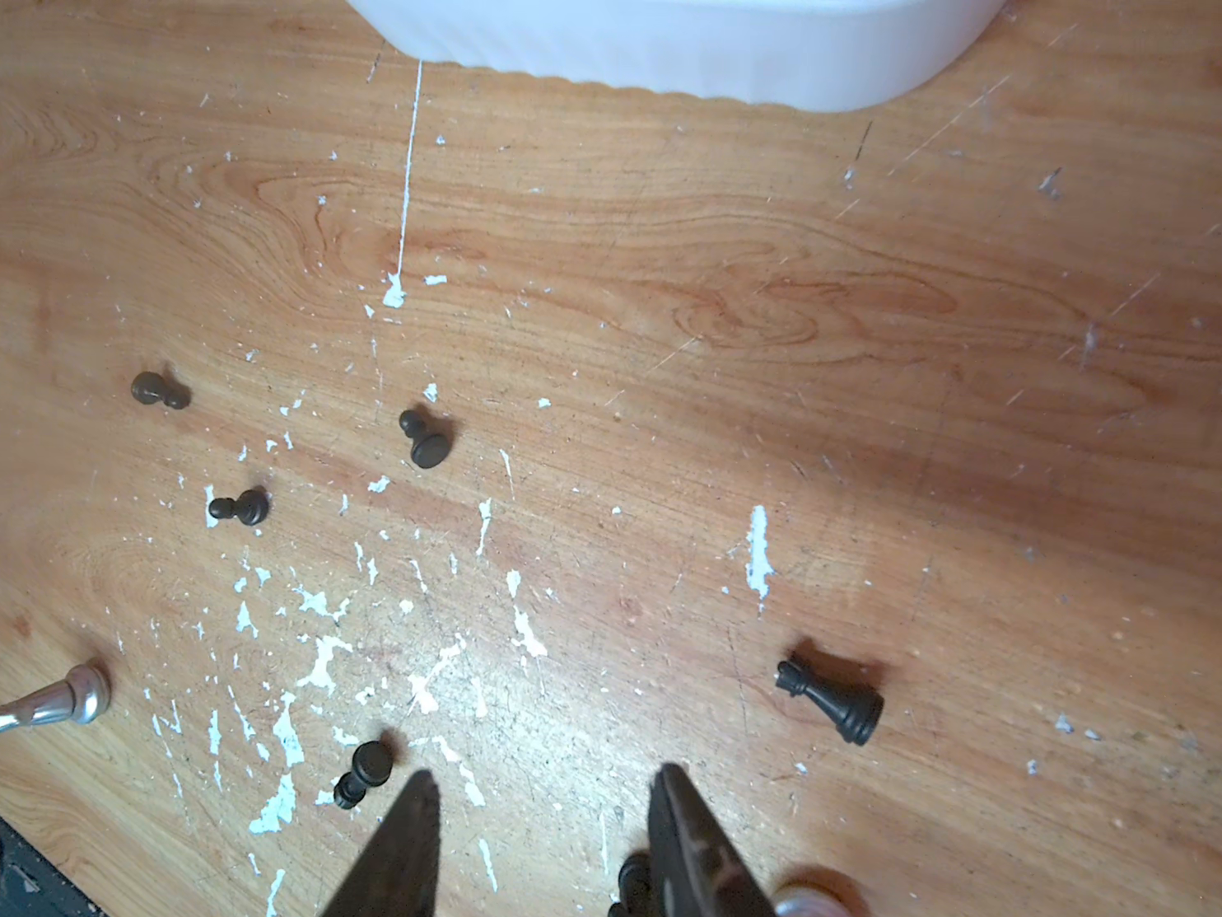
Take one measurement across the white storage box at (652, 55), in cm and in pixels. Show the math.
True size ≈ 18.9 cm
Opposite edges: (408, 55), (958, 55)
Size in the image = 958 - 408 = 550 px
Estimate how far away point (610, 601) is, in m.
0.205
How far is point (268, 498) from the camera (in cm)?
26.4
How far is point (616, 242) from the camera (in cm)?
20.3
